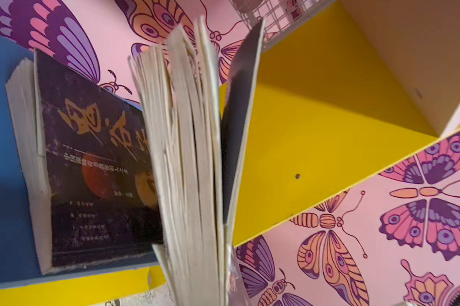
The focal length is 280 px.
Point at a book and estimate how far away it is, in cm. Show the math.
Position in the image: (80, 129)
Endpoints: (67, 67), (104, 263)
Size in pixels = sqrt((104 - 67)**2 + (263 - 67)**2) = 199 px
Physical size ~ 14.7 cm
Depth = focal length * physical size / size in pixels = 280 * 14.7 / 199 = 20.7 cm
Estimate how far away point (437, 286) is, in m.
0.504
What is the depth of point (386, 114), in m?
0.284
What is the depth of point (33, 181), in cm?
18.6
